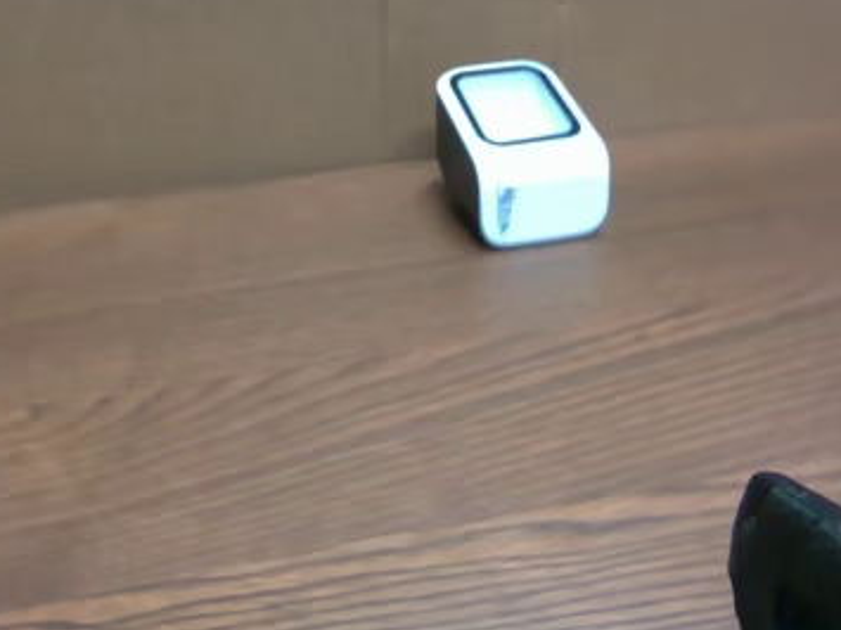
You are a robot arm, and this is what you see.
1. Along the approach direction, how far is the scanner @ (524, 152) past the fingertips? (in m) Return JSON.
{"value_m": 0.400}
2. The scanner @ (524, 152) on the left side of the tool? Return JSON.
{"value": false}
